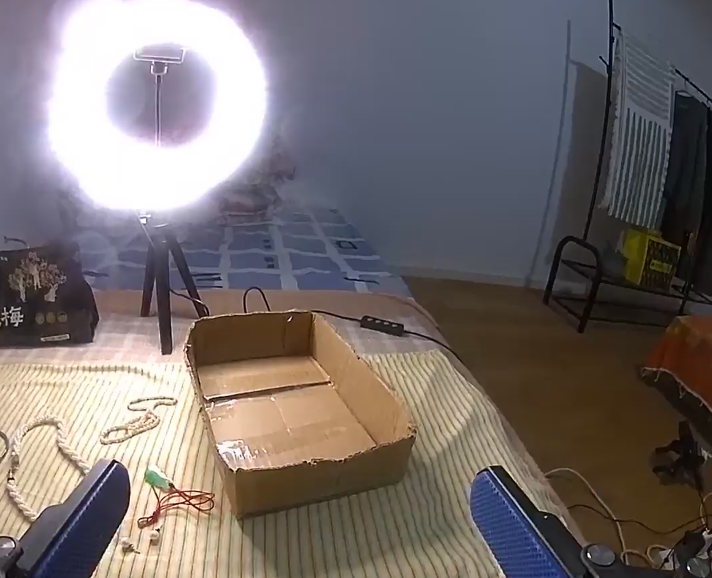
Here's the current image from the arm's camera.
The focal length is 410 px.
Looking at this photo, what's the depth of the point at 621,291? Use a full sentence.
Measured from the camera, the point at 621,291 is 86.3 in away.
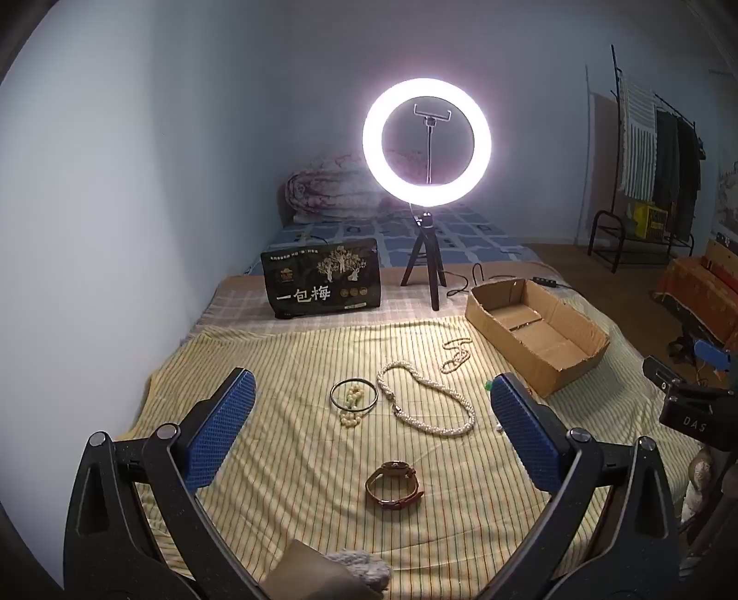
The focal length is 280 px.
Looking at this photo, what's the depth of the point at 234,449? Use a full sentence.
Measured from the camera, the point at 234,449 is 12.1 in away.
